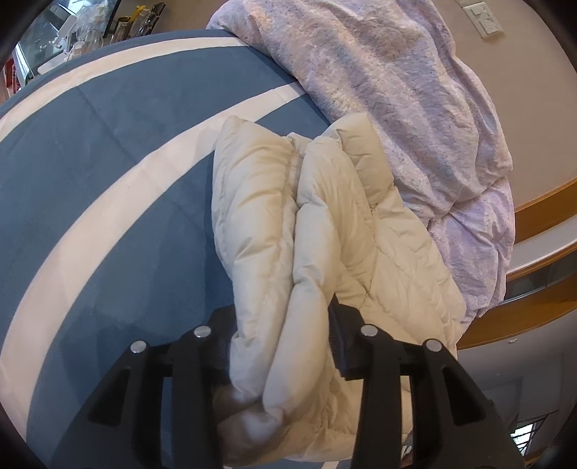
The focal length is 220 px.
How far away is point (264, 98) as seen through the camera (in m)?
0.252

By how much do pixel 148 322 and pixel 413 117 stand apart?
0.439 meters

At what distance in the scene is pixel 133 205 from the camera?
0.113m

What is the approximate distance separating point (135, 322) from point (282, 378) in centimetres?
9.3

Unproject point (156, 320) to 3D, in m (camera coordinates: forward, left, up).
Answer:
(0.109, 0.079, -0.052)

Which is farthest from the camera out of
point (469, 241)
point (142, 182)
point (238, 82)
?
point (469, 241)

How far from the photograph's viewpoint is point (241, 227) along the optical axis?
10.1cm

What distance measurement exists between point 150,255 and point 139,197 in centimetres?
3.7

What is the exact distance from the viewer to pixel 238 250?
99 mm

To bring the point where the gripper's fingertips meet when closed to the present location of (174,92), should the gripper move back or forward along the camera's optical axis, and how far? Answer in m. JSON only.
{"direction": "forward", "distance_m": 0.032}

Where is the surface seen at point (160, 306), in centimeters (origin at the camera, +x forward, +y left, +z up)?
(11.3, 7.7, -4.4)

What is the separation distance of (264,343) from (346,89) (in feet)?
1.196

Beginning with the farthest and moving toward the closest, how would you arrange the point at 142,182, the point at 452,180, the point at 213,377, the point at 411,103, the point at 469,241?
the point at 469,241 > the point at 452,180 > the point at 411,103 > the point at 142,182 > the point at 213,377

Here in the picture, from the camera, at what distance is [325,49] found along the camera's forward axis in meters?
0.250

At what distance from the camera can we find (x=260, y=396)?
0.066m

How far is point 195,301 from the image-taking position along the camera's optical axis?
0.127m

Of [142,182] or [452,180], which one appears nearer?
[142,182]

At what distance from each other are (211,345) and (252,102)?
0.260 meters

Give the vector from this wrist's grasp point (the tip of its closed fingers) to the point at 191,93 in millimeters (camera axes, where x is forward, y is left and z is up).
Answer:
(47, 97, 176)

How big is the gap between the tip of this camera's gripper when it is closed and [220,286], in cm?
4.6

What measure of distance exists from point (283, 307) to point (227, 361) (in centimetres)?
3.1

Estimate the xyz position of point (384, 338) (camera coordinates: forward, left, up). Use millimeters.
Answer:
(72, -36, -39)

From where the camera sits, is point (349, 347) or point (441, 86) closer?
point (349, 347)

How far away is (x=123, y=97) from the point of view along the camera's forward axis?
0.124 meters

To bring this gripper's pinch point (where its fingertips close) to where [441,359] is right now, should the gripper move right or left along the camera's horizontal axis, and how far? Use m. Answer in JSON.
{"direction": "right", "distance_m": 0.055}

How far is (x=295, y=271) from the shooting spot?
9.3 cm

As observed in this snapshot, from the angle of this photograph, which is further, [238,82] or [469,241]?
[469,241]
